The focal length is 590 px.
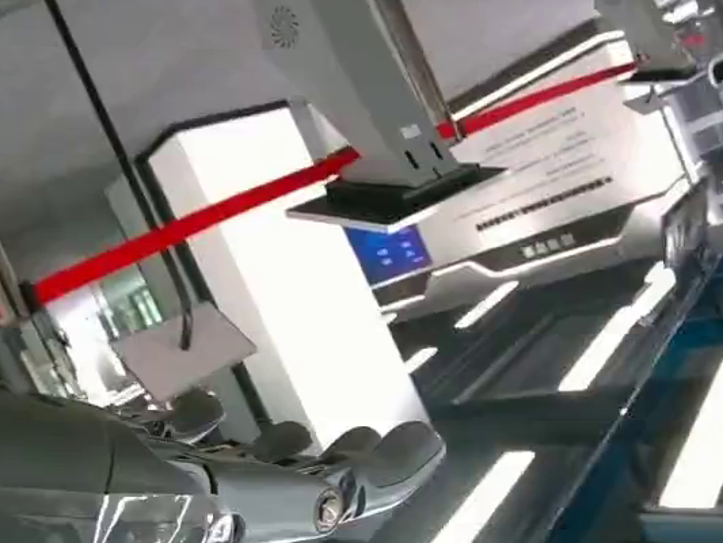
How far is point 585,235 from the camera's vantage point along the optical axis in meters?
5.706

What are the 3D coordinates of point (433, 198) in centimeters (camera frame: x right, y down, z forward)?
(15.6, -16.2, 135.3)

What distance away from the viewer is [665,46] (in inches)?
130.13

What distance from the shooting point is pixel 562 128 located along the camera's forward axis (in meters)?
5.782

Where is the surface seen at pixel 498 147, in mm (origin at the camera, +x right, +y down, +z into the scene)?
(1263, -1161, 5732)

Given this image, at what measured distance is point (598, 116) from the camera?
5.814m

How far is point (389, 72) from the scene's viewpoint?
1.484 m

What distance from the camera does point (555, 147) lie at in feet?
18.923

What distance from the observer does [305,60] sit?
148.9cm

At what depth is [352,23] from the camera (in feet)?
4.771

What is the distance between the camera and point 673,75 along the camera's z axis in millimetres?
3313
